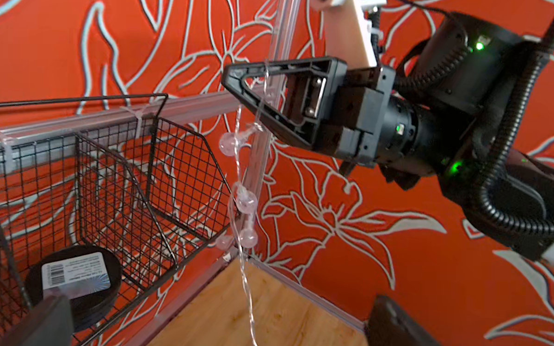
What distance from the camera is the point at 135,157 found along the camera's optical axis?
0.401 metres

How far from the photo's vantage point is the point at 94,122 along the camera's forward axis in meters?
0.305

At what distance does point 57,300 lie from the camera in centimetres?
8.6

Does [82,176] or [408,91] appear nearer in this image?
[408,91]

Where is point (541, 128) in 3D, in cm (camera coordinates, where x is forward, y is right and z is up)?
(57.2, 40.7, 7.2)

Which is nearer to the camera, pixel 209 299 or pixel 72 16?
pixel 72 16

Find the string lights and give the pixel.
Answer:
(241,197)

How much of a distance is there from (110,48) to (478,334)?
802mm

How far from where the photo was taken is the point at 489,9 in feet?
1.789

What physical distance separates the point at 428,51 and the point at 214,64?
0.341 meters

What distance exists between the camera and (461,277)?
2.268 feet

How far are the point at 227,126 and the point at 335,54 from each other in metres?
0.391

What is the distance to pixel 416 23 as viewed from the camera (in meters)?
0.587

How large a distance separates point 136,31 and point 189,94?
147mm

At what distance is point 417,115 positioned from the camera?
255 mm

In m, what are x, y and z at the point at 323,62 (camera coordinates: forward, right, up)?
(0.227, 0.032, 0.076)

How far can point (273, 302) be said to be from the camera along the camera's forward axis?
0.710 m

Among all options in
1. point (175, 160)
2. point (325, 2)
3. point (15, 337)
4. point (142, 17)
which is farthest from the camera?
point (175, 160)
